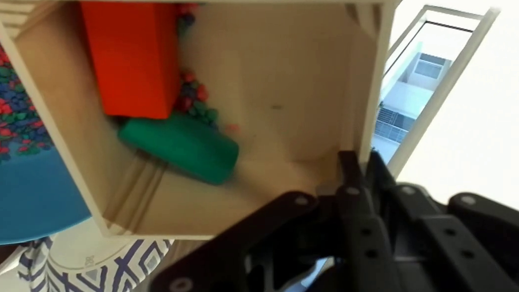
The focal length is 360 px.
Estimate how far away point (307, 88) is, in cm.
21.9
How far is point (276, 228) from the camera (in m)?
0.105
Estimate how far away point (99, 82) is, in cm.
17.5
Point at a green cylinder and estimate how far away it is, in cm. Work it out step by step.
Location: (179, 139)
Edges: (169, 163), (192, 118)
Size in pixels = √((192 - 169)² + (163 - 118)²) = 51 px
Physical size ≈ 3.0 cm
Distance = focal length · physical size / size in pixels = 360 · 3.0 / 51 = 21.2 cm
